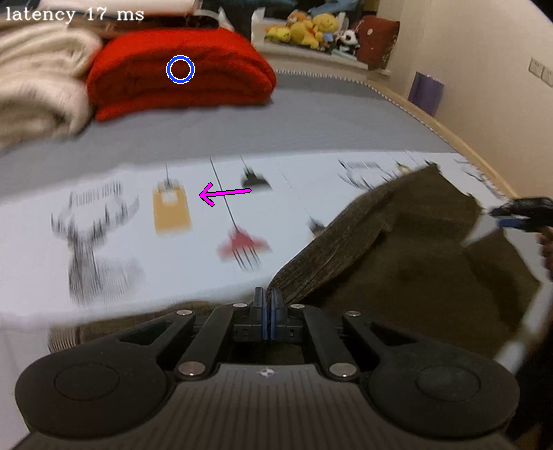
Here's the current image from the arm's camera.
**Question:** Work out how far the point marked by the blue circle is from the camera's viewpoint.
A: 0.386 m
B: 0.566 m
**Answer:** B: 0.566 m

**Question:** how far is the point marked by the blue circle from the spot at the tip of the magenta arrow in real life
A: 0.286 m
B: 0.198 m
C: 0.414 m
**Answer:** C: 0.414 m

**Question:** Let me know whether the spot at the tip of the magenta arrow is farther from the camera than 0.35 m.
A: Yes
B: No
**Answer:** A: Yes

